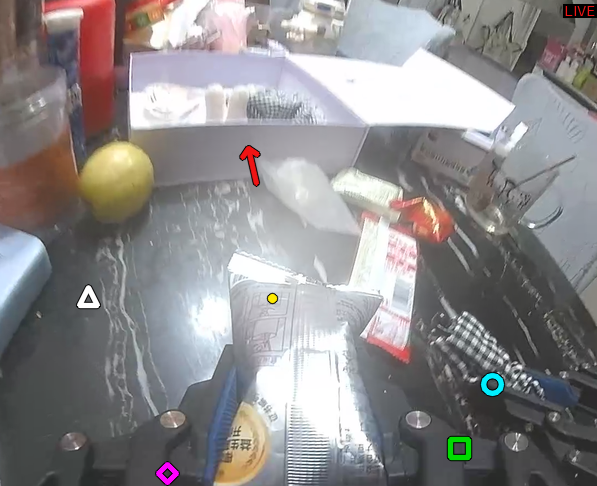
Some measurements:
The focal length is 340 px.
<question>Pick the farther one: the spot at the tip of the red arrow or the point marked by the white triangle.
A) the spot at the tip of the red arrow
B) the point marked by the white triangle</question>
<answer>A</answer>
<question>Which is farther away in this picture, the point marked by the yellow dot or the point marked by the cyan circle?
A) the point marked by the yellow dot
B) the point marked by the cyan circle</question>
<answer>B</answer>
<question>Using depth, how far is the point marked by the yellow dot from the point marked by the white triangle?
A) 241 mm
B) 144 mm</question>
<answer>B</answer>
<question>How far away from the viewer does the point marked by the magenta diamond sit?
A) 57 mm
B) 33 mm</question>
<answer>A</answer>
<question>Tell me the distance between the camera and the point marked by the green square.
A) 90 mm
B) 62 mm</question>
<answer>B</answer>
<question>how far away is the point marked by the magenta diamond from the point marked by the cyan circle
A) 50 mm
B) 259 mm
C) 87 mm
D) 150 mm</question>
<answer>D</answer>
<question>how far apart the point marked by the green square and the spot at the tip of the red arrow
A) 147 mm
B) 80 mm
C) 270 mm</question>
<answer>C</answer>
